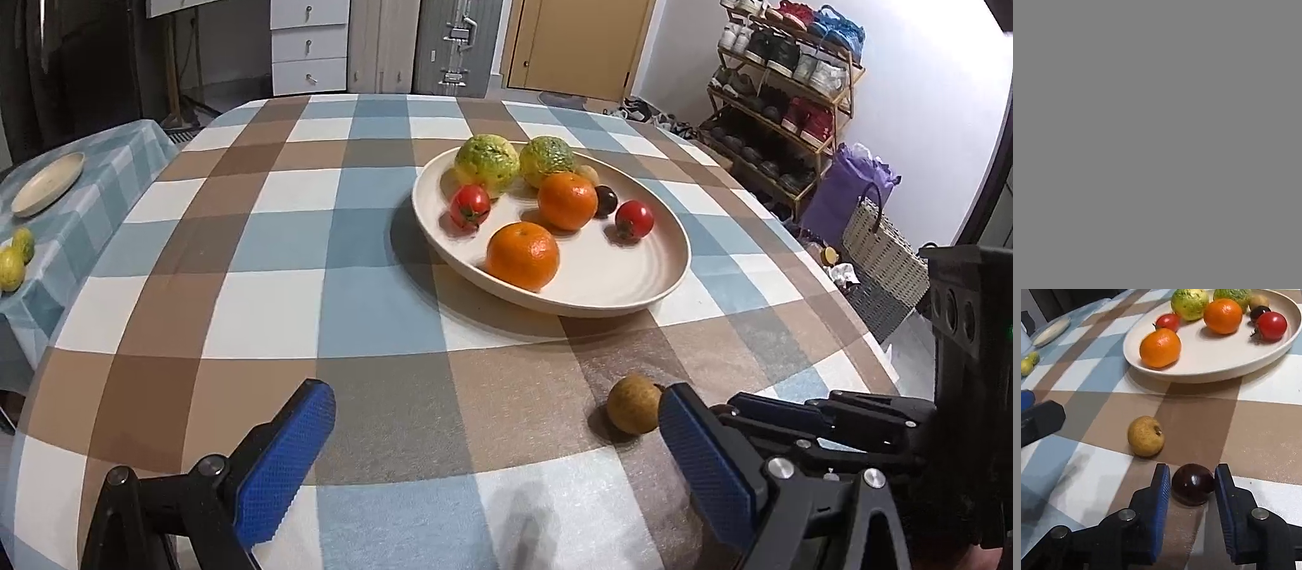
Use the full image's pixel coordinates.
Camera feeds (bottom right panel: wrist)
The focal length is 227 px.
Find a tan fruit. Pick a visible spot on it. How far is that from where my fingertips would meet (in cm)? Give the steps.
Where the fingertips would meet: at (1192, 478), depth ≈ 12.9 cm
Tan fruit: at (1146, 436), depth ≈ 17.0 cm
Forward = object depth - fingertip depth = 17.0 - 12.9 = 4.1 cm
Right of the fingertips ≈ -3.5 cm
Down from the fingertips ≈ -2.1 cm
Total distance = √(forward² + right² + down²) = √(4.1² + (-3.5)² + (-2.1)²) = 5.8 cm
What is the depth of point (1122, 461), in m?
0.196
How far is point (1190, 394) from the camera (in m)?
0.225
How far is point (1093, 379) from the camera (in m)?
0.302
